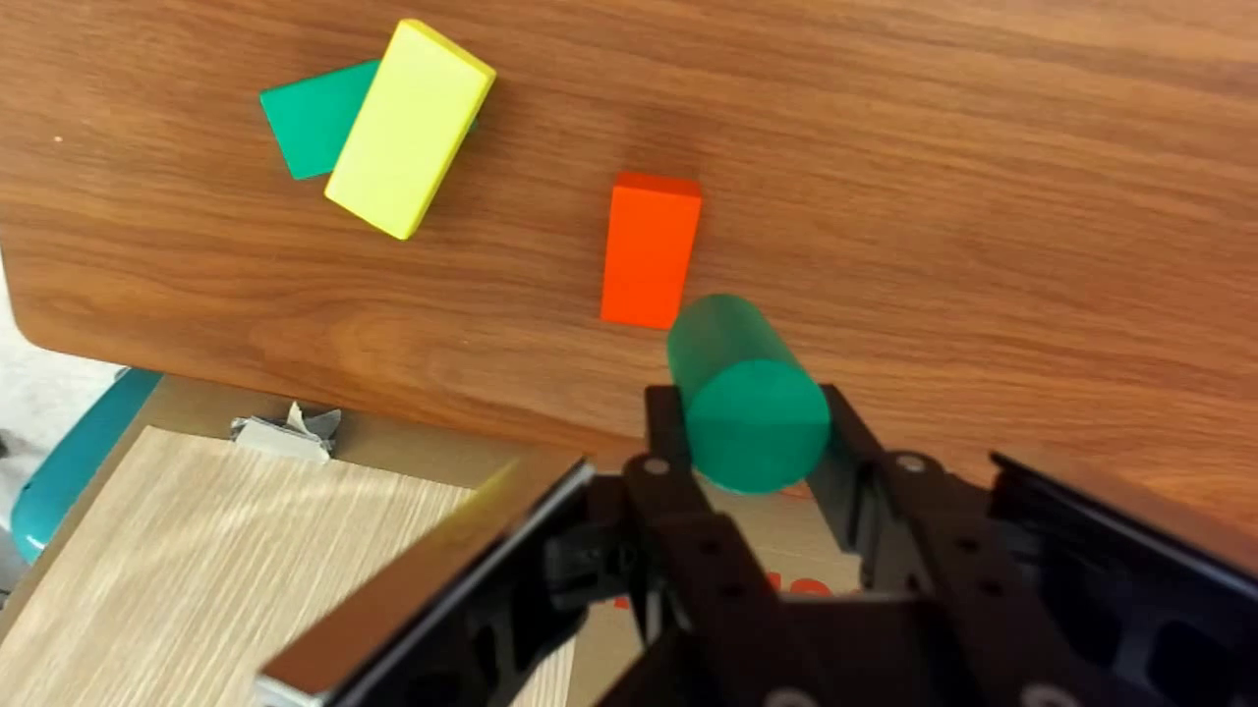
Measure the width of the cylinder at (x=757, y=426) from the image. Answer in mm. 27 millimeters
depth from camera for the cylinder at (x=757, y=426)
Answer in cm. 14.7 centimeters
